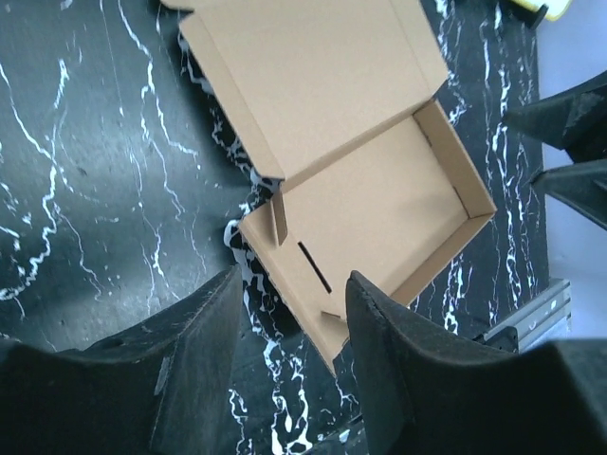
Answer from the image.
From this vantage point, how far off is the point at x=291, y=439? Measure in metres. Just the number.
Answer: 0.318
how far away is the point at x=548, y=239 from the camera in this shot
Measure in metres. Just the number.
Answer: 0.596
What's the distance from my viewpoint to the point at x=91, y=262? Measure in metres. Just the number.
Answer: 0.226
